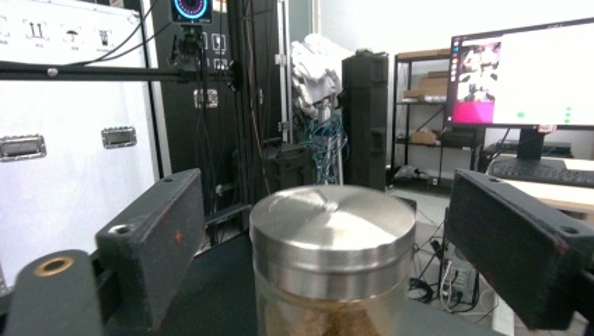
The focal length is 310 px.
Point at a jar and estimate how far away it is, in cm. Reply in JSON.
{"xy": [332, 231], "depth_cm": 7.9}
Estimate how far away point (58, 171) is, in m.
1.416
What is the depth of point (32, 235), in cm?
139.6
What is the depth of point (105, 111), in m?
1.511
